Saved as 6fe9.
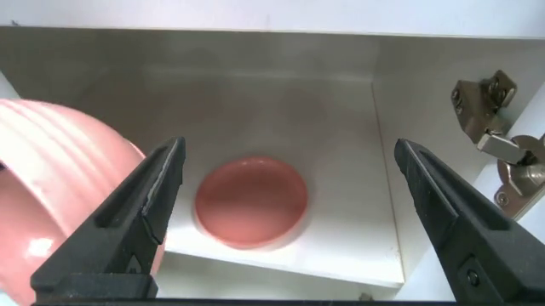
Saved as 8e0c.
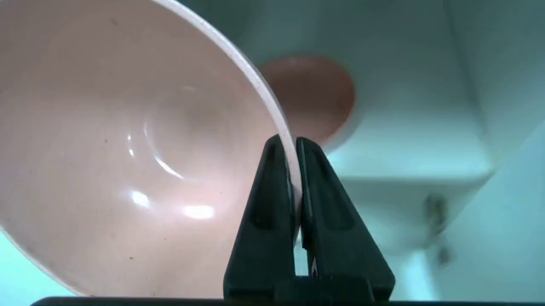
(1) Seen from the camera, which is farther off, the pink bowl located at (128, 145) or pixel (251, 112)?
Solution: pink bowl located at (128, 145)
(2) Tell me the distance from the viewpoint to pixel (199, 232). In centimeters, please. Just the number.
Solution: 17.0
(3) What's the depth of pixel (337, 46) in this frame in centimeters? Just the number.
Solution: 43.5
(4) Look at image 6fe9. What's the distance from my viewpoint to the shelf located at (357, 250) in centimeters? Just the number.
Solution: 37.9
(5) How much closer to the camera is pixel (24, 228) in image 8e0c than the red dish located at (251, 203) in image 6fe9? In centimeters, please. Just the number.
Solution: 28.1
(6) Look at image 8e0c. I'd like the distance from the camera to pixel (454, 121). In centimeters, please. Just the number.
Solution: 30.7
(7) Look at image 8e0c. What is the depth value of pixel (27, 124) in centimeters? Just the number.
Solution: 14.9
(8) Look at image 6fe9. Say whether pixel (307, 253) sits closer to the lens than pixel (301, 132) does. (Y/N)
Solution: Y
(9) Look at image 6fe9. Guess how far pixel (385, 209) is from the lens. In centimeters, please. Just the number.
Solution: 42.8
